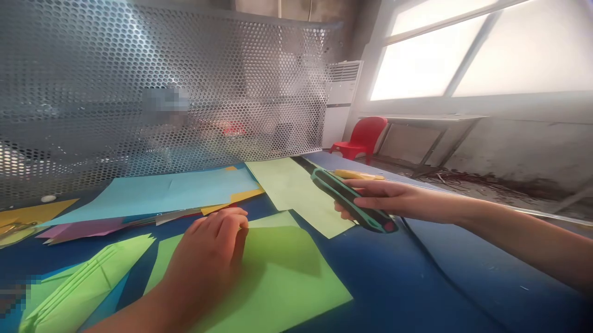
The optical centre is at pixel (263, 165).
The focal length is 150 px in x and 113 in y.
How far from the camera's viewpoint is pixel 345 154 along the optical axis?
6.441 feet

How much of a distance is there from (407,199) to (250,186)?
0.275m

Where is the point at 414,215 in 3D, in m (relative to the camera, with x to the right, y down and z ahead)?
(0.172, 0.075, 0.166)

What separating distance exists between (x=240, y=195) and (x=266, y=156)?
27.9 centimetres

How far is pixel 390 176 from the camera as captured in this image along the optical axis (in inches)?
15.21

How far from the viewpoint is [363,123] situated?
184.4 cm

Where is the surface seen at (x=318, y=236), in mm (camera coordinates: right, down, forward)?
(83, 141, 221)

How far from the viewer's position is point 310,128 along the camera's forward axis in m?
0.582

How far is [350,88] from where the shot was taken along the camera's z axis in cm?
213.3

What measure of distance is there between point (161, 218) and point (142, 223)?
0.034 meters

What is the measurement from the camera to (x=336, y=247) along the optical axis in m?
0.205

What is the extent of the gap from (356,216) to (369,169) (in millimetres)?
299

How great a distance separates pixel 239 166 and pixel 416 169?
2.314 m

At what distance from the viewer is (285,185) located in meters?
0.359

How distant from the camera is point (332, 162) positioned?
503mm

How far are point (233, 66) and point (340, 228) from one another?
1.031m

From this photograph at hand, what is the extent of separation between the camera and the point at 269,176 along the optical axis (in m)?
0.398

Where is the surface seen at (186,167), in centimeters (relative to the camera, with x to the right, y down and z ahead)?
(-24.3, 0.5, 46.3)
